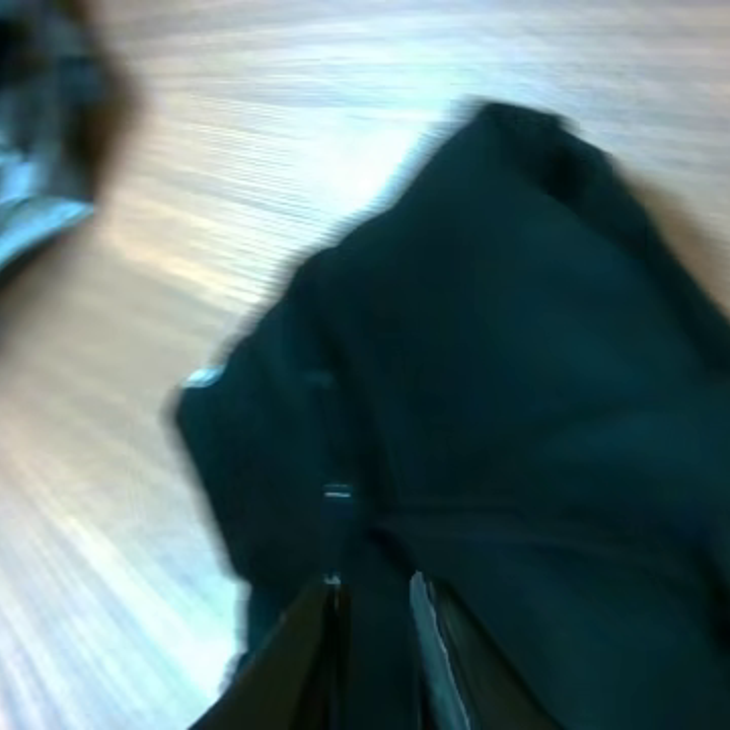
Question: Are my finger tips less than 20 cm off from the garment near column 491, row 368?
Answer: Yes.

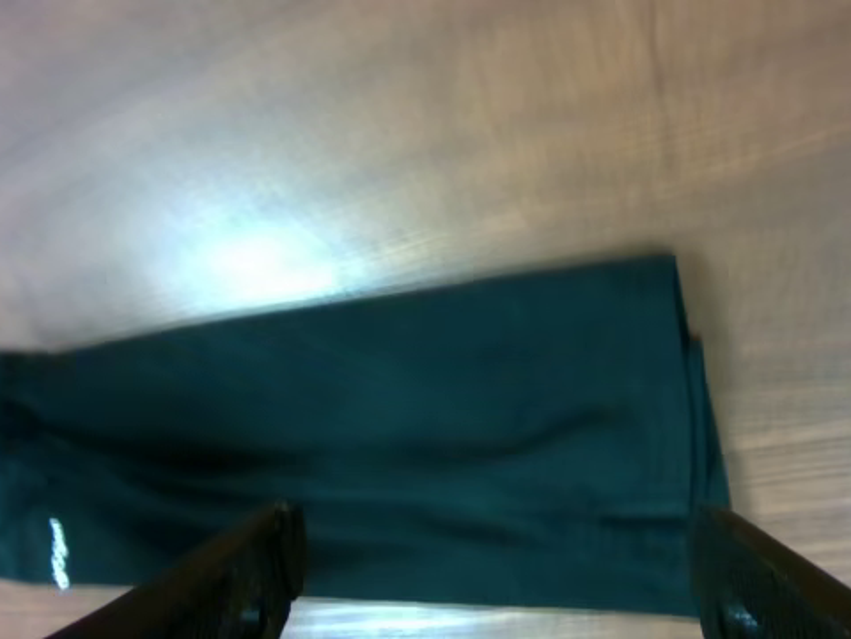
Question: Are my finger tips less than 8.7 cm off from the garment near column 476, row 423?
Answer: No.

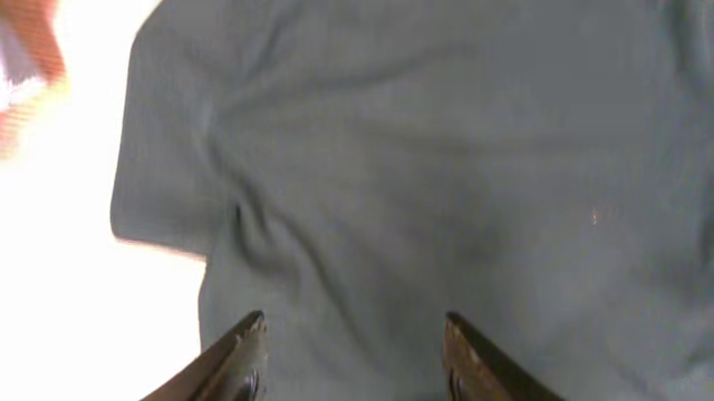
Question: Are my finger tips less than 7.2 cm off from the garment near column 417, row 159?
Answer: No.

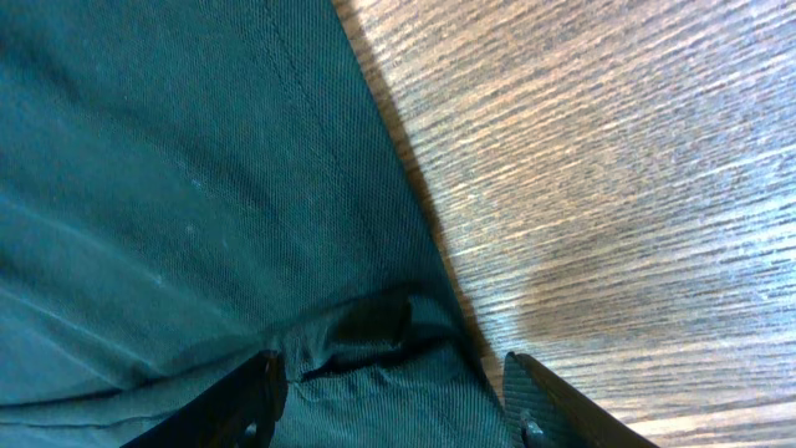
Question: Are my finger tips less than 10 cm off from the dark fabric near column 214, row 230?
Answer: Yes.

